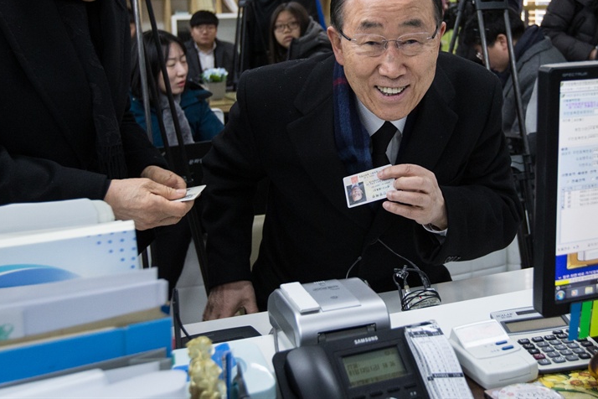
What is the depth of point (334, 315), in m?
0.999
